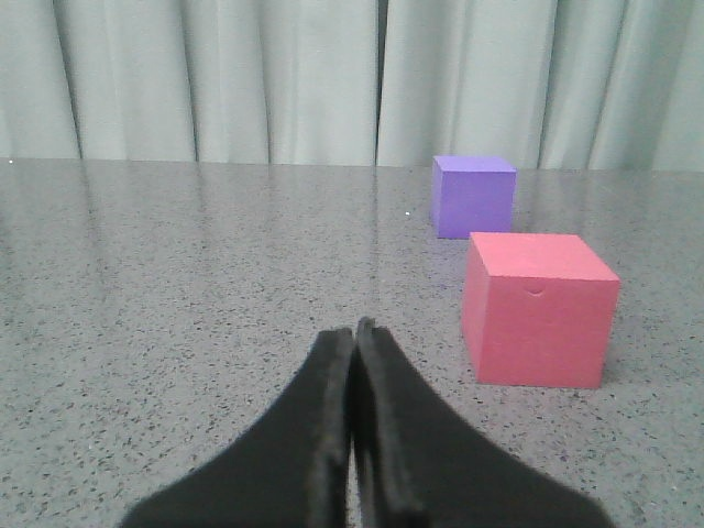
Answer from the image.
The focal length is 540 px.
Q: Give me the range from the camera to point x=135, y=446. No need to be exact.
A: 23 cm.
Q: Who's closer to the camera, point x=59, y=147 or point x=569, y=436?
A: Point x=569, y=436.
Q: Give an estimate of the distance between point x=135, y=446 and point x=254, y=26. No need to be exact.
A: 56 cm.
